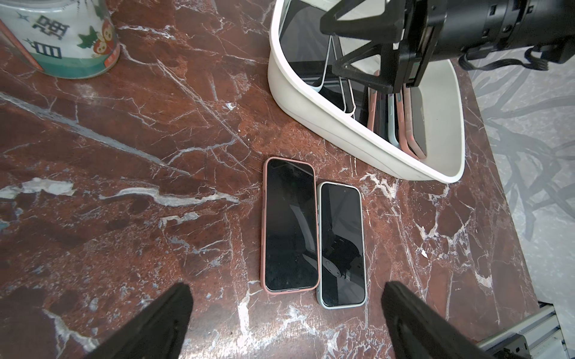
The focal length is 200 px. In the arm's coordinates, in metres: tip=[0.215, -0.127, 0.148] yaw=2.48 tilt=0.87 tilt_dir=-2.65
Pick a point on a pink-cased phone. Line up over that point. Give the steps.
Pink-cased phone: pixel (264, 202)
Where the gripper would land: (229, 266)
Error right in the image: about 0.035 m
Error up in the image: about 0.066 m
Image right, in the arm's axes = (cos(yaw), sin(yaw)) = (cos(2.48), sin(2.48)) = (-0.789, 0.614)
Image up, in the arm's axes = (-sin(yaw), cos(yaw)) = (-0.614, -0.789)
Move = error right * image right + error up * image up = 0.035 * (-0.789, 0.614) + 0.066 * (-0.614, -0.789) = (-0.068, -0.031) m
New position = tip + move = (0.215, -0.127) + (-0.068, -0.031) = (0.147, -0.158) m
Length of the move = sqrt((-0.068)^2 + (-0.031)^2) = 0.075 m
Lined up before moving (within 0.02 m)? 0.075 >= 0.02, so no
